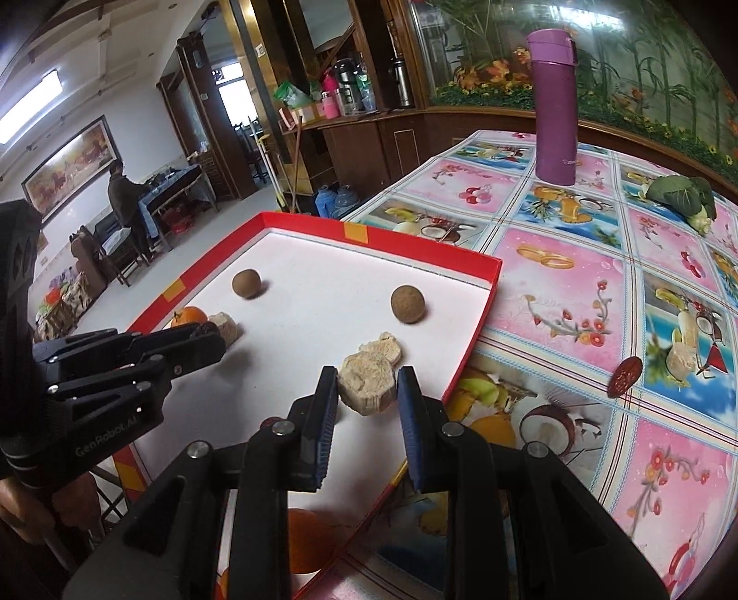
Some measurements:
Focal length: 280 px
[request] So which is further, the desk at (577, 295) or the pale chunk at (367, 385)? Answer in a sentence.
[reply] For the desk at (577, 295) versus the pale chunk at (367, 385), the deeper object is the desk.
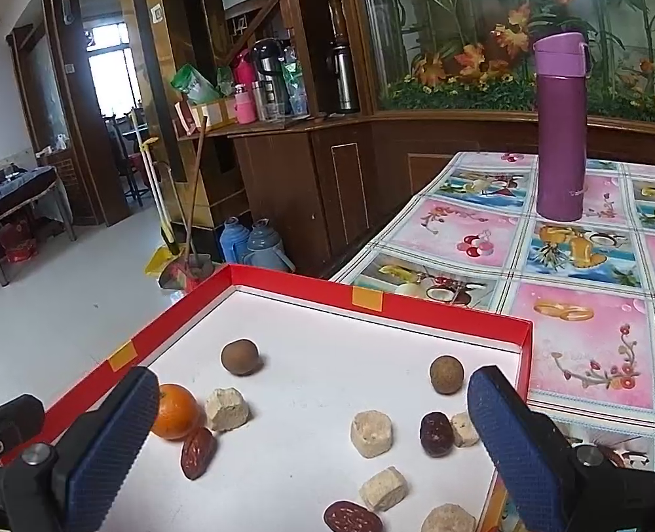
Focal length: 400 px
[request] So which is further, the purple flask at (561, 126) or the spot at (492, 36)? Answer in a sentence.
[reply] For the purple flask at (561, 126) versus the spot at (492, 36), the deeper object is the spot at (492, 36).
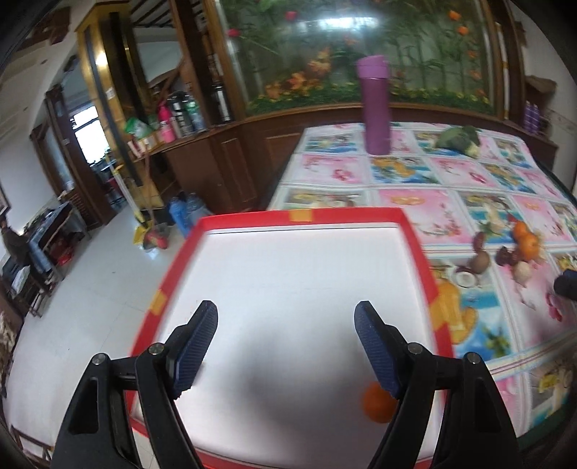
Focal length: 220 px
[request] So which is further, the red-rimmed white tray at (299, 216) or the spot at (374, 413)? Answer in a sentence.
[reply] For the red-rimmed white tray at (299, 216) versus the spot at (374, 413), the deeper object is the red-rimmed white tray at (299, 216).
